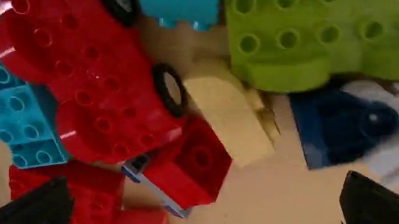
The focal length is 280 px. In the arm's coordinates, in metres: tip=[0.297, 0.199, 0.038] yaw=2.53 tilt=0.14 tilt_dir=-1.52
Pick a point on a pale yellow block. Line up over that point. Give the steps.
Pale yellow block: at (228, 114)
Going straight down, the gripper lands at: (211, 141)
Gap right in the picture: about 0.007 m
Gap up in the picture: about 0.015 m
Picture right, in the arm's axes = (cos(yaw), sin(yaw)) = (cos(2.53), sin(2.53)) = (-0.819, 0.574)
Picture up, in the arm's axes = (-sin(yaw), cos(yaw)) = (-0.574, -0.819)
Move = gap right * picture right + gap up * picture up = 0.007 * (-0.819, 0.574) + 0.015 * (-0.574, -0.819) = (-0.014, -0.008) m
Target = tip + move = (0.297, 0.199) + (-0.014, -0.008) = (0.283, 0.191) m
Length of the move = sqrt((-0.014)^2 + (-0.008)^2) = 0.016 m
Lined up before moving (within 0.02 m)? 0.016 < 0.02, so yes
